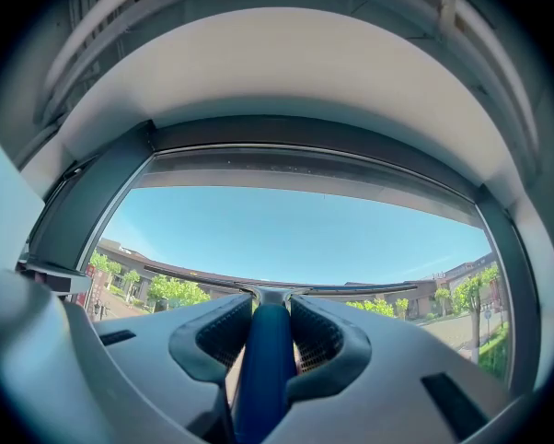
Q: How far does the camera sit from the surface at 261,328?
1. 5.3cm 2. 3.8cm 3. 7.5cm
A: 3.
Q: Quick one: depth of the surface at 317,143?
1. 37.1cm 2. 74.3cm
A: 1.
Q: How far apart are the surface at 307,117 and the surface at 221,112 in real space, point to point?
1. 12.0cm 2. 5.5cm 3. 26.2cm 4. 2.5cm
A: 3.
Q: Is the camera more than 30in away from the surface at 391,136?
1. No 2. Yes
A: 1.
